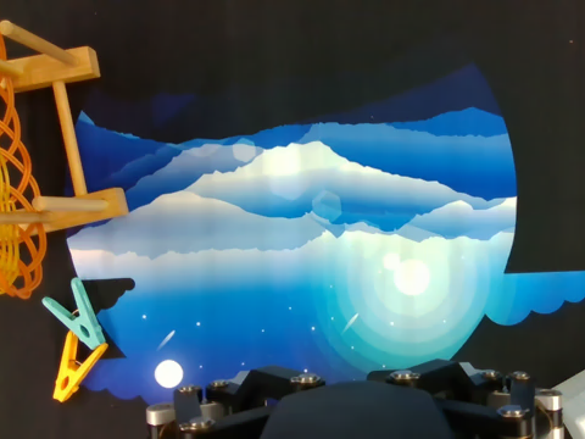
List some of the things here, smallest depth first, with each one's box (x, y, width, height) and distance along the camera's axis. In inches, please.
yellow clothespin: [54, 330, 54, 72], 17.0 in
teal clothespin: [41, 278, 65, 72], 17.0 in

